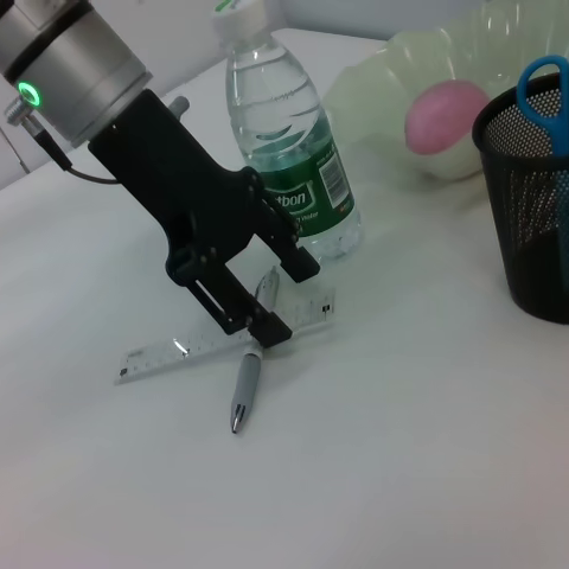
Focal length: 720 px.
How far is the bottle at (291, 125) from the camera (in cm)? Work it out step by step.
Real span ~ 5.8 cm
Edges: (238, 147), (325, 112)
Apparent span = sqrt((325 - 238)**2 + (147 - 112)**2) = 94 px
Distance from the camera = focal length * real span / apparent span = 720 * 5.8 / 94 = 44.4 cm
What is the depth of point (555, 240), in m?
0.34
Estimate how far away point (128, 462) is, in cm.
41.3
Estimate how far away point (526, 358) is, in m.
0.37
